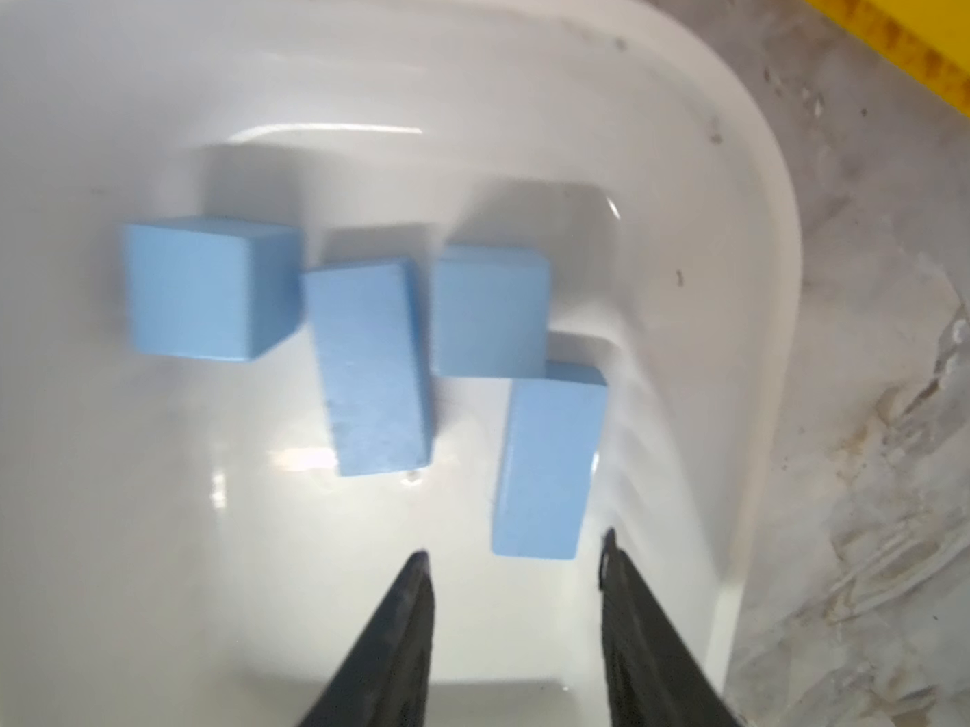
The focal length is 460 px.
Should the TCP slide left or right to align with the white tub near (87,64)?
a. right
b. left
b.
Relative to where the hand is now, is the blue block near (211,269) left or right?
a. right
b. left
b.
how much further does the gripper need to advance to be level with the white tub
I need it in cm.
3.3 cm
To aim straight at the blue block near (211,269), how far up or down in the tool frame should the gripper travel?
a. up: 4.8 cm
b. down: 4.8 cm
a.
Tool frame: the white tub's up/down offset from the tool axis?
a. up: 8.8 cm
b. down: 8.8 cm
a.
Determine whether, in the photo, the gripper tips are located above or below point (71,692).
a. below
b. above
b.
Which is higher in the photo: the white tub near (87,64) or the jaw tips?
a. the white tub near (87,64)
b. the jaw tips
a.
